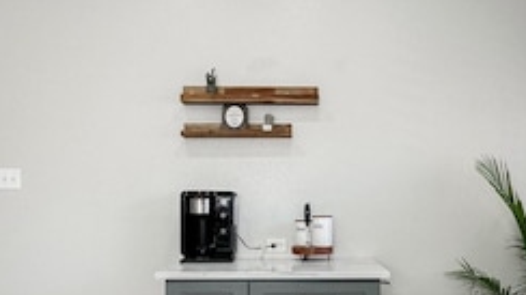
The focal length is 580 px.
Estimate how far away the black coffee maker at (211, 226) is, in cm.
311.1
